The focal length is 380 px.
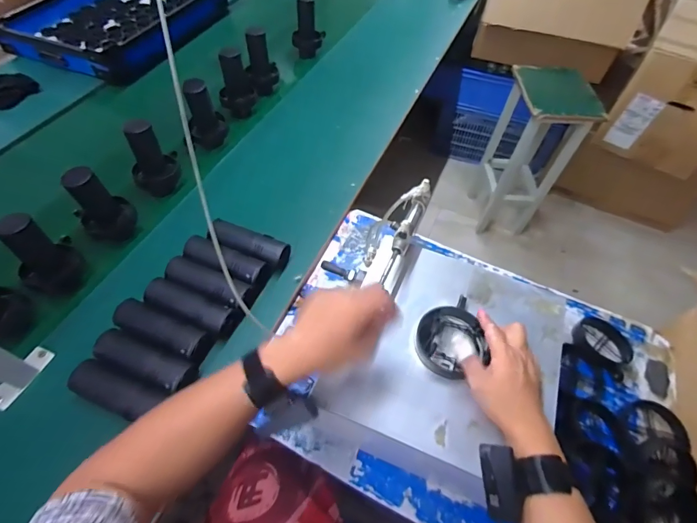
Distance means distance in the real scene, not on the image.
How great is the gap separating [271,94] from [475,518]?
3.666ft

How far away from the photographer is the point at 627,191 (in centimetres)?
171.6

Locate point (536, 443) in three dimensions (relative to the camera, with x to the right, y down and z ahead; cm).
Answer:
(20.4, 19.9, 41.9)

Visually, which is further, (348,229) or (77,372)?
(348,229)

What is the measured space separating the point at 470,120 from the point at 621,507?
1773mm

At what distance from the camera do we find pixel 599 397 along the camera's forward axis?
663 mm

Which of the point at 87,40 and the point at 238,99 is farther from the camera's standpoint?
the point at 87,40

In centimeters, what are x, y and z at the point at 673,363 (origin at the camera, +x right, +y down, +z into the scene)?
(59.3, 18.7, 70.2)

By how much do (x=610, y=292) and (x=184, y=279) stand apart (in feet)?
5.64

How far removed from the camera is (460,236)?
182.2cm

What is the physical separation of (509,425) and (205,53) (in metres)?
1.51

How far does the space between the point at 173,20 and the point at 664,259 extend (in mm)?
2069

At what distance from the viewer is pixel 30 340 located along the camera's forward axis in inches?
26.80

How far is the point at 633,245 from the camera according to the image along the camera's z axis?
158.9 cm

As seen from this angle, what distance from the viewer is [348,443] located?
60.3 cm

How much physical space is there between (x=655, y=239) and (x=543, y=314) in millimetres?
1359

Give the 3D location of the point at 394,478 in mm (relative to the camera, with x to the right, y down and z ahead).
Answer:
(71, 332, 586)

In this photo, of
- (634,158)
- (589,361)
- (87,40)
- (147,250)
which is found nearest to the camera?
(589,361)

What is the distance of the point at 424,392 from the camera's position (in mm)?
509

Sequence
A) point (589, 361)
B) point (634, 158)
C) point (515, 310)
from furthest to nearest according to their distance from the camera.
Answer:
point (634, 158), point (589, 361), point (515, 310)

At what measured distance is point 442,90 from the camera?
1836mm

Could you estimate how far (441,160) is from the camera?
213.0 centimetres

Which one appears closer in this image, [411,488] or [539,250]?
[411,488]
